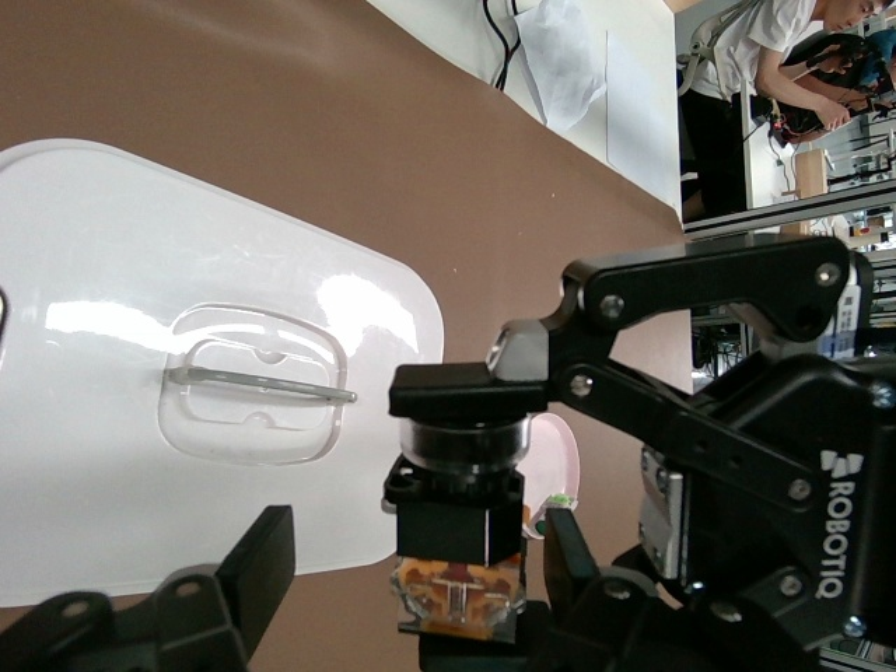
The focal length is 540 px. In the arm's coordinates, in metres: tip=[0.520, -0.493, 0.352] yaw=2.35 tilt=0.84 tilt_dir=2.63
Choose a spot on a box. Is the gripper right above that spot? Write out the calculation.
Box: at (168, 322)
Spot straight below the gripper: (418, 547)
Error right in the picture ≈ -0.008 m
Error up in the picture ≈ 0.092 m
Picture right, in the arm's axes = (cos(yaw), sin(yaw)) = (cos(2.35), sin(2.35)) = (-0.703, 0.711)
Picture up, in the arm's axes = (-sin(yaw), cos(yaw)) = (-0.711, -0.703)
Move = error right · picture right + error up · picture up = -0.008 · (-0.703, 0.711) + 0.092 · (-0.711, -0.703) = (-0.060, -0.070) m
Target = tip + move = (0.520, -0.493) + (-0.060, -0.070) = (0.460, -0.563) m
Distance to move = √((-0.060)² + (-0.070)²) = 0.092 m
Lined up (within 0.02 m)? 0.092 ≥ 0.02, so no
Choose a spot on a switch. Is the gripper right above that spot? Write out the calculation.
Switch: at (455, 538)
Spot straight below the gripper: (418, 547)
Error right in the picture ≈ -0.018 m (measured in the arm's xy plane; from this camera angle, the point appears right of the landing spot)
Error up in the picture ≈ 0.011 m
Picture right, in the arm's axes = (cos(yaw), sin(yaw)) = (cos(2.35), sin(2.35)) = (-0.703, 0.711)
Picture up, in the arm's axes = (-sin(yaw), cos(yaw)) = (-0.711, -0.703)
Move = error right · picture right + error up · picture up = -0.018 · (-0.703, 0.711) + 0.011 · (-0.711, -0.703) = (0.005, -0.021) m
Target = tip + move = (0.520, -0.493) + (0.005, -0.021) = (0.525, -0.514) m
Distance to move = √(0.005² + (-0.021)²) = 0.022 m
Lined up (within 0.02 m)? 0.022 ≥ 0.02, so no
